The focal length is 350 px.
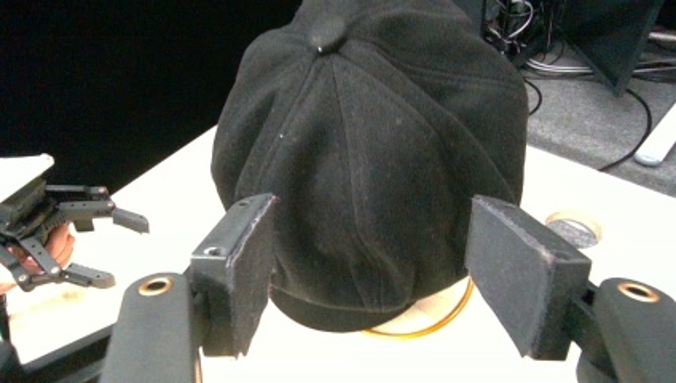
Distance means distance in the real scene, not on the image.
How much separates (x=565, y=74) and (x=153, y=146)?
165.6 centimetres

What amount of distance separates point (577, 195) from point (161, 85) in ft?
3.784

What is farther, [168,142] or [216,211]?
[168,142]

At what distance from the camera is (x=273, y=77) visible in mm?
180

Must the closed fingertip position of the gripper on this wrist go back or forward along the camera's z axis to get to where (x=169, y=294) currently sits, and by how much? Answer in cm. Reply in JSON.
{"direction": "back", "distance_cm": 5.0}

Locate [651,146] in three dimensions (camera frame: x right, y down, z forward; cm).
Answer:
(99.9, -14.3, 109.5)

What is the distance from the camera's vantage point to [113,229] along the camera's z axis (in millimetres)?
509

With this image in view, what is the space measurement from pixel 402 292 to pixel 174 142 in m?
1.199

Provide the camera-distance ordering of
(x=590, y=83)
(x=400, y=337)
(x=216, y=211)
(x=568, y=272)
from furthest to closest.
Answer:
(x=590, y=83) > (x=216, y=211) > (x=400, y=337) > (x=568, y=272)

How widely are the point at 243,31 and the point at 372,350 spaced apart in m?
1.202

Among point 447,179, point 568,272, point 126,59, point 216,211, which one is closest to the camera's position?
point 568,272

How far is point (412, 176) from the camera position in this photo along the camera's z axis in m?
0.164

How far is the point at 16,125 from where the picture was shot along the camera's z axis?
89.8 cm

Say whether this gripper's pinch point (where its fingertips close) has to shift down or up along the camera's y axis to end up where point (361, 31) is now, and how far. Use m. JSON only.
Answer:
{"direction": "up", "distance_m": 0.084}

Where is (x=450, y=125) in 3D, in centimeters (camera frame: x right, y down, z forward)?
(5.5, -3.2, 16.9)

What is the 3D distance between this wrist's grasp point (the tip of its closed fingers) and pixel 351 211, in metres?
0.059

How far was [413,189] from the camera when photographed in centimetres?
16.6

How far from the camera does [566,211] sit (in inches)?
13.79

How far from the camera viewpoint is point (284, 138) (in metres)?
0.171

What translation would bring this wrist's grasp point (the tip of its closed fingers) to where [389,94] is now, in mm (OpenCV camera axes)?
(15, -51, 48)

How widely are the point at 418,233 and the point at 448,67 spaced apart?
0.302 feet

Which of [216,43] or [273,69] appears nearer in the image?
[273,69]

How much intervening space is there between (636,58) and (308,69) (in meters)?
1.361

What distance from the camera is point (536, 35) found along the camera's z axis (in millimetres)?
1496

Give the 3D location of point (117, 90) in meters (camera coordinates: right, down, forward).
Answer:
(-0.655, -0.300, 1.023)

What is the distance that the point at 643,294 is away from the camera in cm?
6.2
